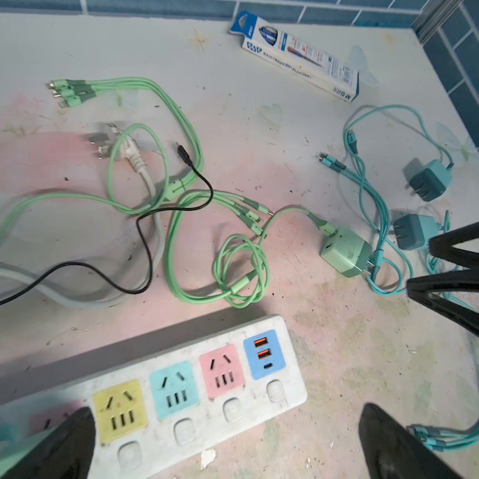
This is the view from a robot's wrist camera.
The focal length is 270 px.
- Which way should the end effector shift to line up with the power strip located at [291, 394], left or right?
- right
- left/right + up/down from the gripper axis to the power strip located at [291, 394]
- 63mm right, 121mm down
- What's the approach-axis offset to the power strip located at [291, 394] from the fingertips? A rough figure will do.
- 105mm
